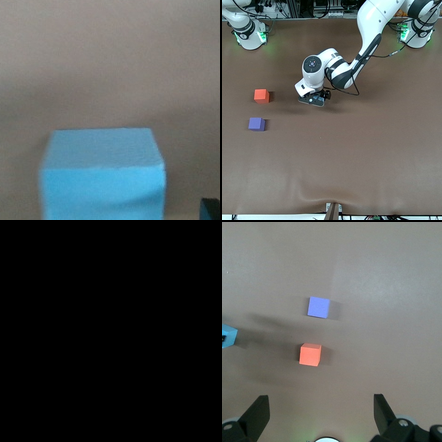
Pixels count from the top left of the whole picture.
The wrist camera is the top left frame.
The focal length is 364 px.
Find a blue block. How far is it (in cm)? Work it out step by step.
Pixel: (101, 219)
Edge pixels: (42, 209), (163, 203)
Apparent span = √((163 - 42)² + (209 - 203)²) = 121 px
Actual span ≈ 5.1 cm
Depth = focal length × actual span / apparent span = 364 × 5.1 / 121 = 15.3 cm
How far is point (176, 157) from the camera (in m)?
0.201
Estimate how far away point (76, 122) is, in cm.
19.7
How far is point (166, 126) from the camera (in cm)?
19.8
